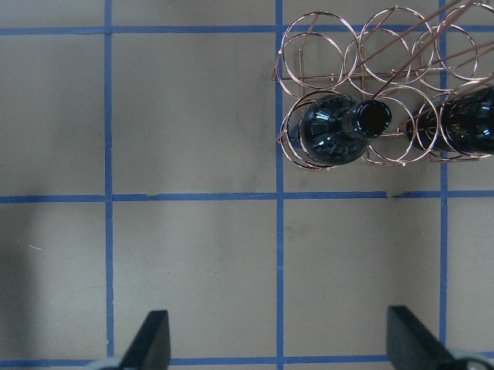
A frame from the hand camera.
Q1. What's the hand-relative offset to the bottle @ [345, 117]?
A1. 2.6 inches to the right, 4.0 inches up and 5.4 inches forward

